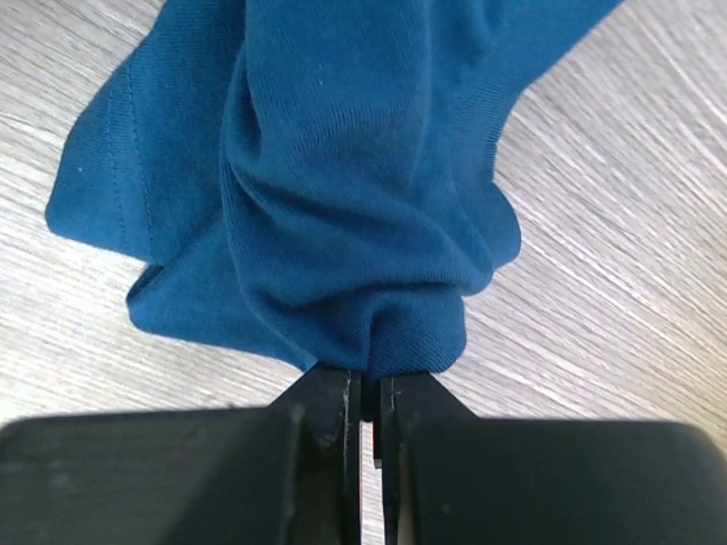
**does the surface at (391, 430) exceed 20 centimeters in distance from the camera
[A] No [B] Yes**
A

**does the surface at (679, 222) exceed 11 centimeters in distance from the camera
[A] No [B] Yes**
B

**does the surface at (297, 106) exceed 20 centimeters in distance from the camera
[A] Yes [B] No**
B

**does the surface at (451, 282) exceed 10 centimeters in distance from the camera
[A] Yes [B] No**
A

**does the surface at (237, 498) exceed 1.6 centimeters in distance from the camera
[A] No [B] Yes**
B

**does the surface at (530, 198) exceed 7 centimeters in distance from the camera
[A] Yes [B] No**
A

